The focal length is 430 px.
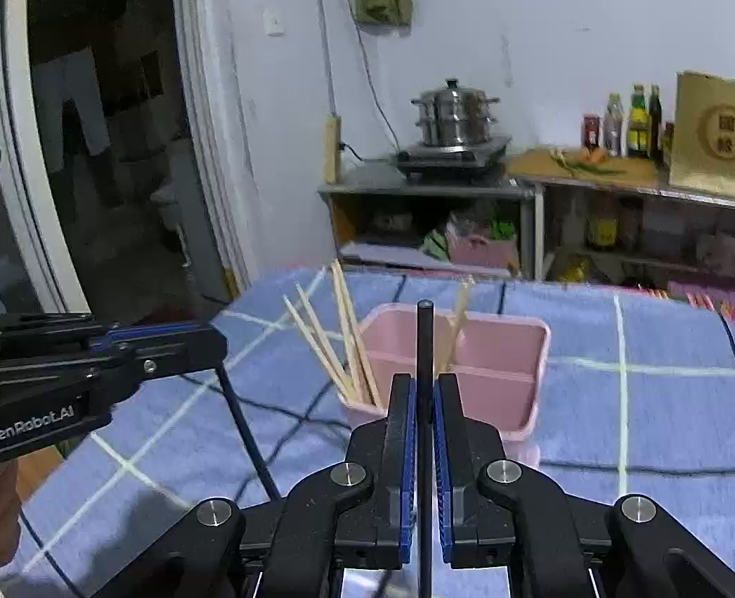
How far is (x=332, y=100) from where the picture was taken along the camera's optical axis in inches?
56.41

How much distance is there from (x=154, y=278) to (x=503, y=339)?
2946 mm

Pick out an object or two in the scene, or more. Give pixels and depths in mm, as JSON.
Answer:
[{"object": "organizer", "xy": [528, 331], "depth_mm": 323}]

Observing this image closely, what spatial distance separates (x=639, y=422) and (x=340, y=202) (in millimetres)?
1347

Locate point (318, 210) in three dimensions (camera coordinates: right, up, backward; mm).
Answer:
(-177, 314, -1517)

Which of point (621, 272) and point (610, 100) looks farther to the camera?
point (621, 272)

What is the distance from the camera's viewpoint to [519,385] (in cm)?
29.4

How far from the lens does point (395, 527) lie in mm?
70

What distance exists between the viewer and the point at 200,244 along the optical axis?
202.8cm

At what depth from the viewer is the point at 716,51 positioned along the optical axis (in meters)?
0.914

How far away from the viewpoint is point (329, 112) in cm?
143.6

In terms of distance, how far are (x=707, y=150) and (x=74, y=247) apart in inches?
151.66

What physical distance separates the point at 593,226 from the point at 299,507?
5.053 ft

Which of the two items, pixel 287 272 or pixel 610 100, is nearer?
pixel 287 272

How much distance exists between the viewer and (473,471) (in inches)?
3.21

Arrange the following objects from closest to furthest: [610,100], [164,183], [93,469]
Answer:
[93,469] < [610,100] < [164,183]

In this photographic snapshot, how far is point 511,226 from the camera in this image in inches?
49.04

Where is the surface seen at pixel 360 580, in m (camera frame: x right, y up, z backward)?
(-0.012, -0.219, -0.285)
